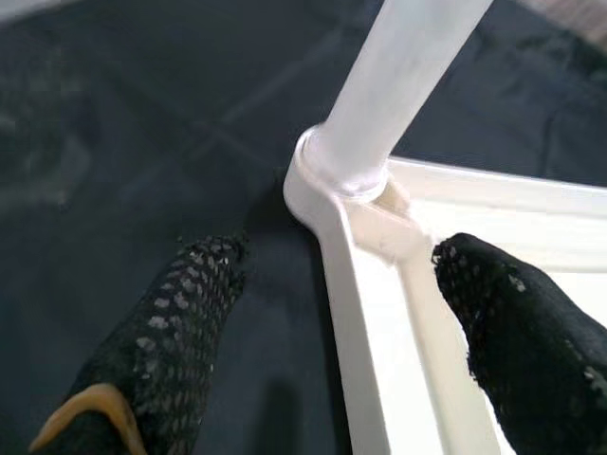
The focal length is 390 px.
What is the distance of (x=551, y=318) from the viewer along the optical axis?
0.06 m

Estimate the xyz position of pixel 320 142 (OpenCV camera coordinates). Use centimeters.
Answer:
(0.8, -4.3, 20.8)

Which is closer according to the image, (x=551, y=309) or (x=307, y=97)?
(x=551, y=309)

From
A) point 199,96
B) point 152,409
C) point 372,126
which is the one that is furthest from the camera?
point 199,96

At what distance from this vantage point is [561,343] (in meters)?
0.06

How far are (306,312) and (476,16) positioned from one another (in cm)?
15.2

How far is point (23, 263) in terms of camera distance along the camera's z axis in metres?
0.17

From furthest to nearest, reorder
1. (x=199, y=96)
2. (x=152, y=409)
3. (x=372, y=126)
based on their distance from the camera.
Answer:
(x=199, y=96) > (x=372, y=126) > (x=152, y=409)

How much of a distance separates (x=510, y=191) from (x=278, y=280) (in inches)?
6.90

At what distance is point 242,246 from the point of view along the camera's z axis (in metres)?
0.10

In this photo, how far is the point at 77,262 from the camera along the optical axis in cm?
18.1

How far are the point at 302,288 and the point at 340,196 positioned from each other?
54 millimetres

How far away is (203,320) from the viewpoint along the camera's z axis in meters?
0.07

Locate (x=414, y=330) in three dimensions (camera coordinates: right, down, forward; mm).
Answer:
(59, 58, 209)

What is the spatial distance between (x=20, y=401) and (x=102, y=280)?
5.5 cm

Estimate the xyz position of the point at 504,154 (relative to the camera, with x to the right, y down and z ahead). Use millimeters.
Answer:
(181, -62, 354)

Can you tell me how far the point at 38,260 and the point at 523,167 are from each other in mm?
373

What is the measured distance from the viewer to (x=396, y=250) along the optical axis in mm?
227

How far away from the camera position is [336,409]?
0.18 meters

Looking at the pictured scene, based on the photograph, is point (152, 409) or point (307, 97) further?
point (307, 97)

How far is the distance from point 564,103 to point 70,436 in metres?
0.57

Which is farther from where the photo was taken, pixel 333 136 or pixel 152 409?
pixel 333 136

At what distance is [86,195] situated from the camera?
0.20 metres
